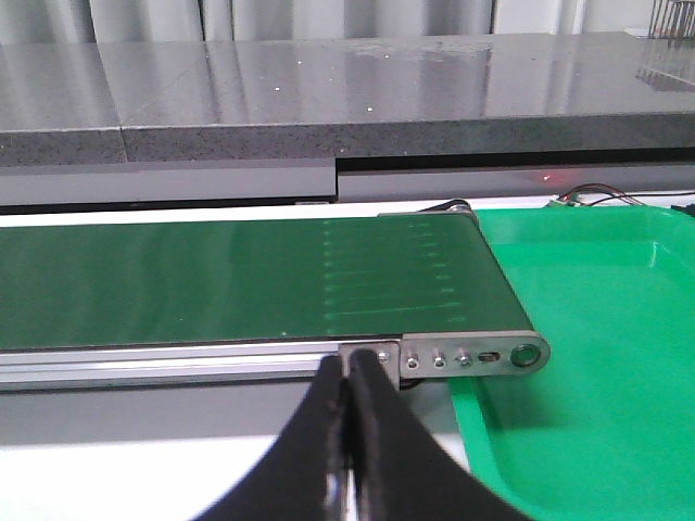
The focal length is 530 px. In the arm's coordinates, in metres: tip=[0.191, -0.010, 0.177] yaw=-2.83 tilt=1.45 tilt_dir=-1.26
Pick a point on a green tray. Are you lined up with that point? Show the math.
Green tray: pixel (588, 439)
Spot straight below the gripper: below the picture
Gap right in the picture ~ 0.135 m
Gap up in the picture ~ 0.136 m
Picture right, in the arm's axes = (cos(yaw), sin(yaw)) = (cos(-2.83), sin(-2.83)) = (-0.952, -0.307)
Picture up, in the arm's axes = (-sin(yaw), cos(yaw)) = (0.307, -0.952)
Move = gap right * picture right + gap up * picture up = 0.135 * (-0.952, -0.307) + 0.136 * (0.307, -0.952) = (-0.087, -0.171) m
New position = tip + move = (0.191, -0.010) + (-0.087, -0.171) = (0.104, -0.181) m
Distance to move = sqrt((-0.087)**2 + (-0.171)**2) = 0.192 m
Lined up (within 0.02 m)? 0.192 >= 0.02, so no
